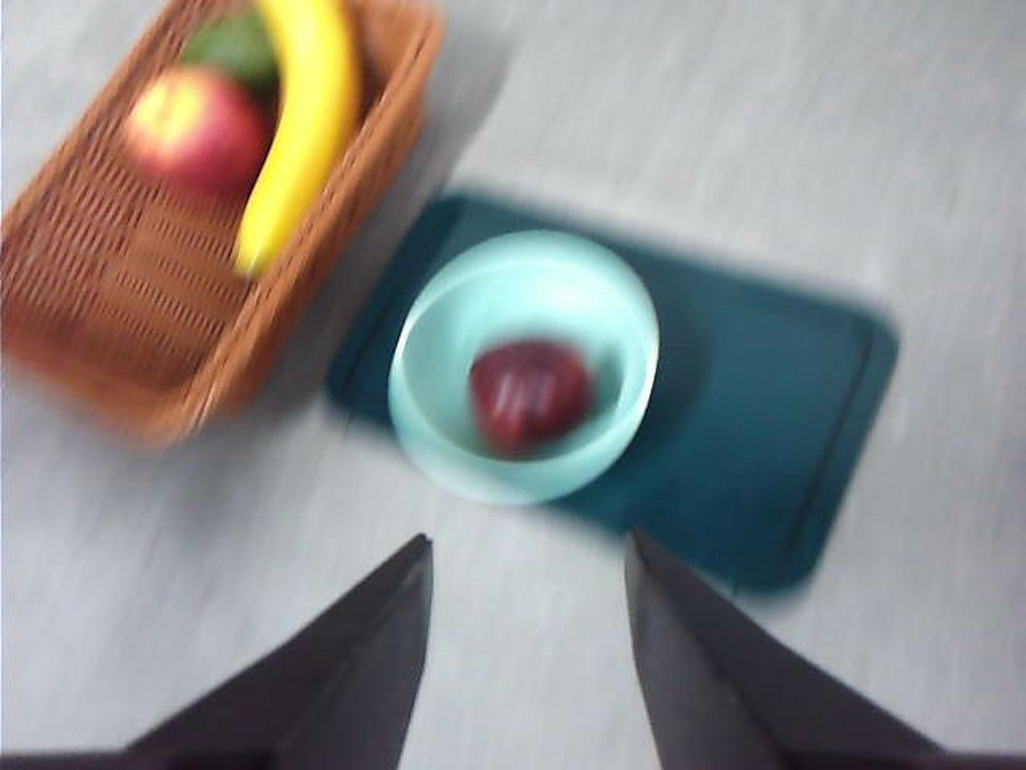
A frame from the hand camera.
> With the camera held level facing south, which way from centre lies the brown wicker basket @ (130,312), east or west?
east
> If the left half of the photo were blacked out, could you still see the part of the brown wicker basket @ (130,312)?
no
